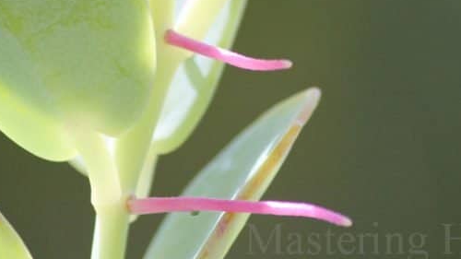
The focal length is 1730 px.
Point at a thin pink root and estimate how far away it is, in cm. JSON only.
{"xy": [236, 207], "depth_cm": 16.1}
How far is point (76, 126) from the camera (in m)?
0.161
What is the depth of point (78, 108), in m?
0.159
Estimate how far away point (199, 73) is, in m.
0.188
